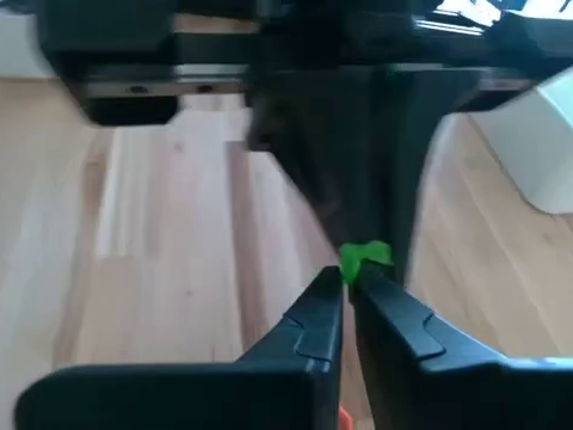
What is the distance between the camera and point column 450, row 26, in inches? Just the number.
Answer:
5.1
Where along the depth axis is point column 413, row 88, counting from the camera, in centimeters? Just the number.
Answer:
11.7
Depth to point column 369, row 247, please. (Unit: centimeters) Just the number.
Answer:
12.2
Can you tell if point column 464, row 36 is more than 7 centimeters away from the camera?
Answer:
yes
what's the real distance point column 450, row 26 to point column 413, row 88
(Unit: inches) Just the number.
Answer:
1.3
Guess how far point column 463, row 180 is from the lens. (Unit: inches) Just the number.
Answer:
14.1
